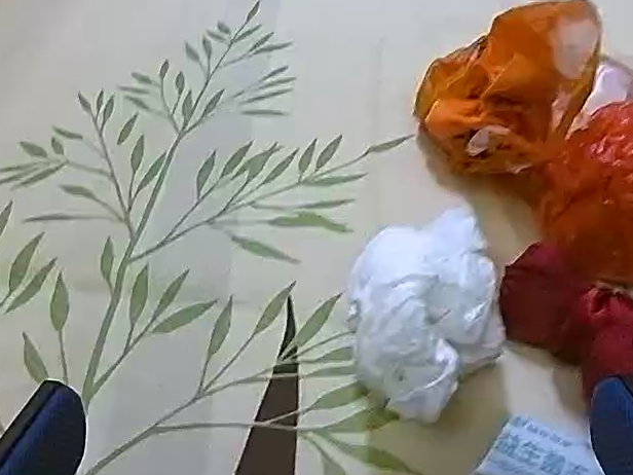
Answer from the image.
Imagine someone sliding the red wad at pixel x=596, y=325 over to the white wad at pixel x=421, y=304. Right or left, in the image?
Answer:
left
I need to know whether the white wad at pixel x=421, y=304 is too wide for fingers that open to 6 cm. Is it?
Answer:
no
